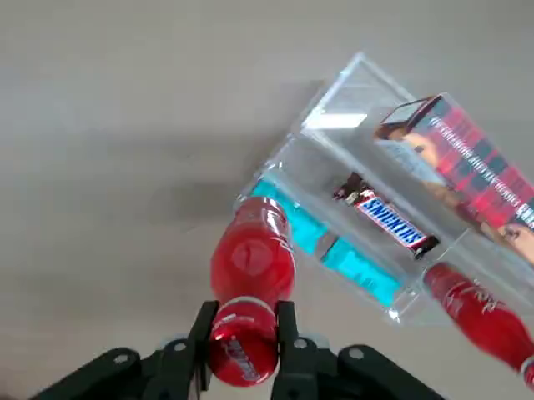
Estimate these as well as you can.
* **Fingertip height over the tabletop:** 33.6 cm
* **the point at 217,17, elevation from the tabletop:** 0.0 cm
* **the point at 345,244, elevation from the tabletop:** 2.9 cm
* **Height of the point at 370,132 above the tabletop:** 15.7 cm
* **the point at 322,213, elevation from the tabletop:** 1.6 cm
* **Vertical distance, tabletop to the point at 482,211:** 23.7 cm
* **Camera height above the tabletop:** 47.4 cm
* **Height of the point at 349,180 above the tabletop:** 9.3 cm
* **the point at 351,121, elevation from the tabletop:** 15.8 cm
